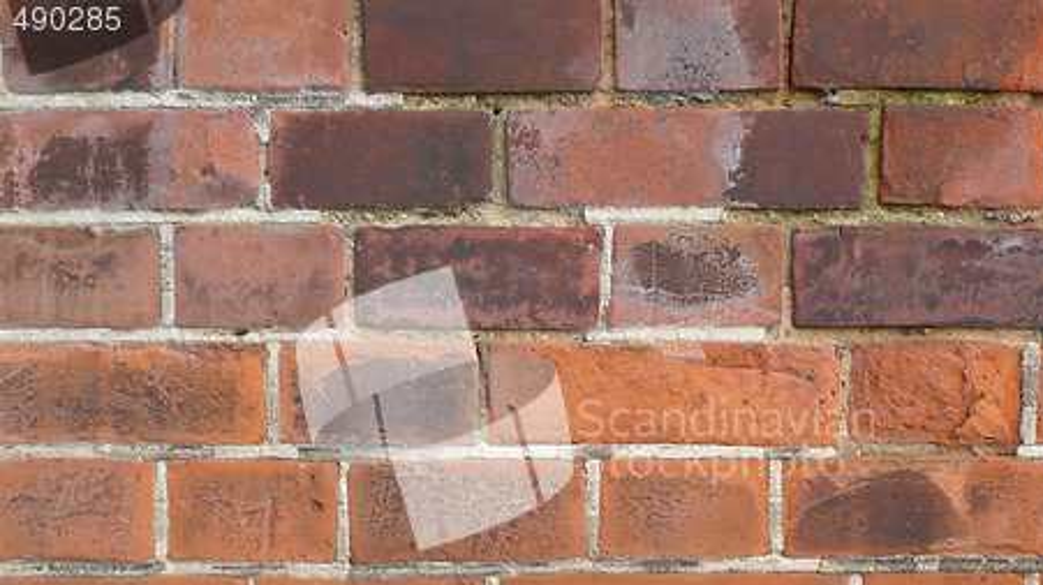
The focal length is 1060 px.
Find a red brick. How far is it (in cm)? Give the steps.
Position in the image: (685, 156)
Opposite edges: (509, 156), (861, 160)
Apparent size = √((861 - 509)² + (160 - 156)²) = 352 px
True size ≈ 22.3 cm
Distance from the camera = focal length × true size / apparent size = 1060 × 22.3 / 352 = 67.2 cm
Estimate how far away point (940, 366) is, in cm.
68.5
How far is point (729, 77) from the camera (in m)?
0.67
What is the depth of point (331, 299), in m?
0.68
